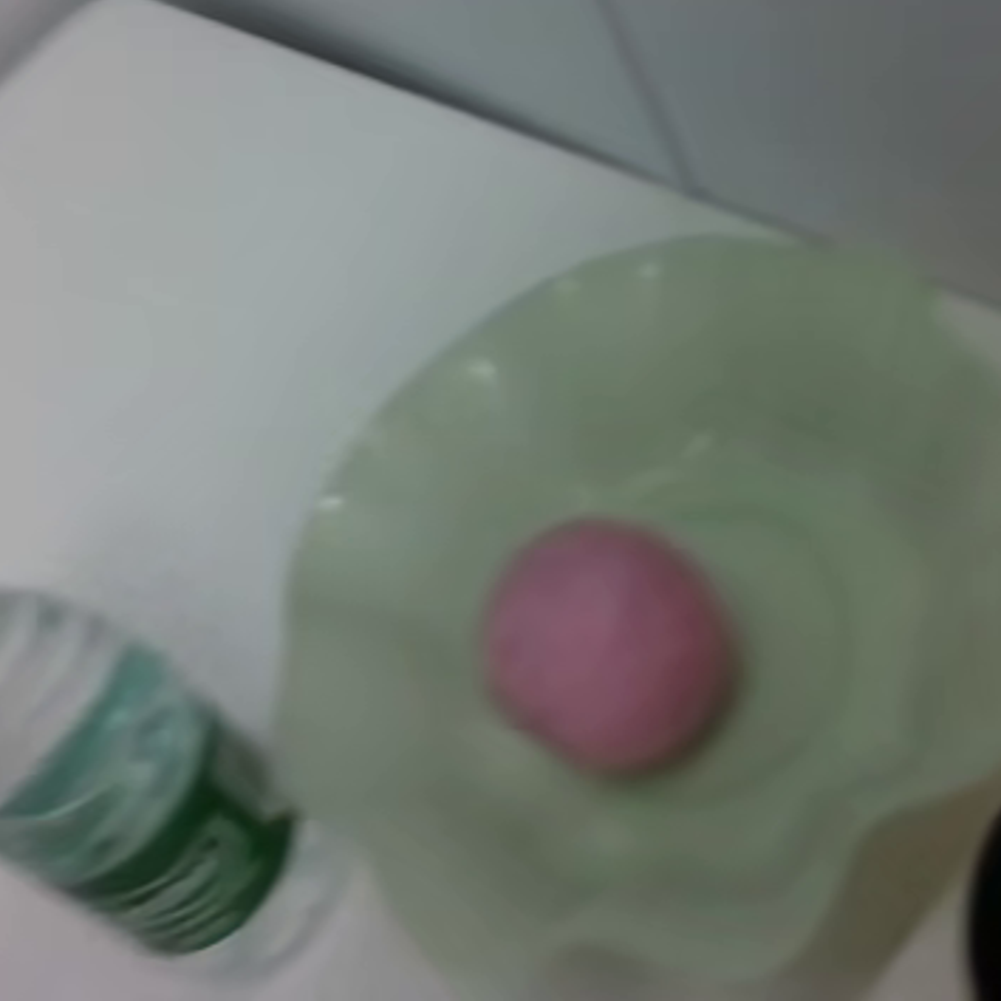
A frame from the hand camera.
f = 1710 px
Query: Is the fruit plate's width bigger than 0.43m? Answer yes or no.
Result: no
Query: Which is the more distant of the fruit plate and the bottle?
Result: the fruit plate
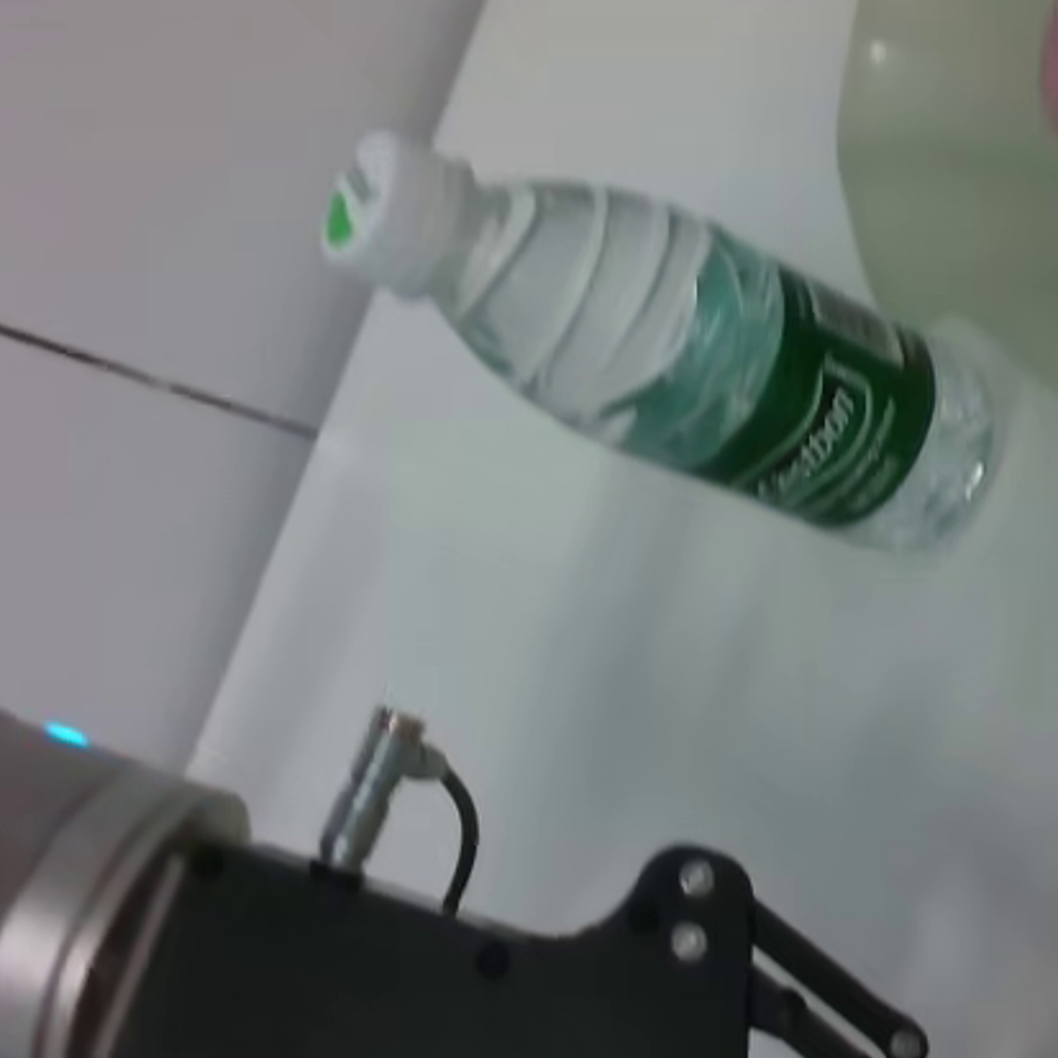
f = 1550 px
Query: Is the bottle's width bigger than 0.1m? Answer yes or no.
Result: no
